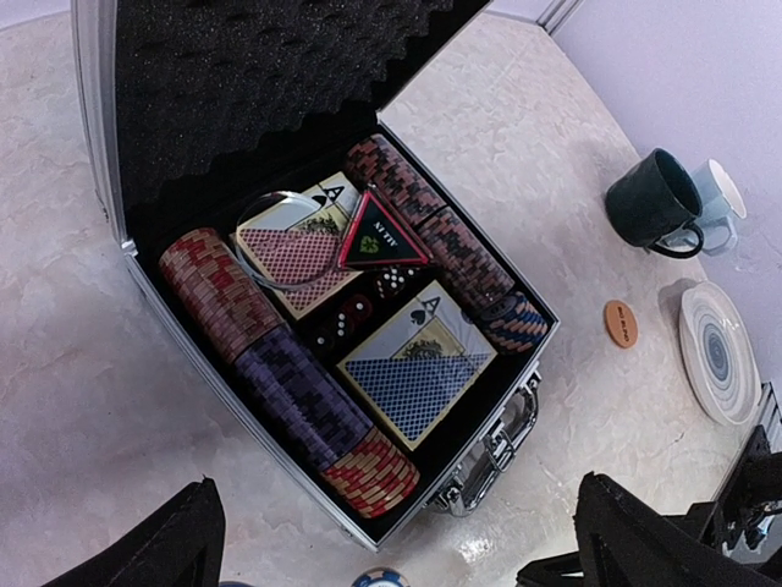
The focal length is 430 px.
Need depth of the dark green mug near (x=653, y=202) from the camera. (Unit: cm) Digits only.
38.4
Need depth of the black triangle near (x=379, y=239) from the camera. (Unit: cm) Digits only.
26.7
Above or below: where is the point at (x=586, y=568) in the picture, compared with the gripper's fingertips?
below
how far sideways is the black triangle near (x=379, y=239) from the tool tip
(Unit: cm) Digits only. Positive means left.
+0.8
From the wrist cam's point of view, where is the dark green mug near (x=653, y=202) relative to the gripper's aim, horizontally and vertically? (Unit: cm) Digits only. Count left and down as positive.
[-27.0, -0.4]
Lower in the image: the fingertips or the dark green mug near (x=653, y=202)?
the fingertips
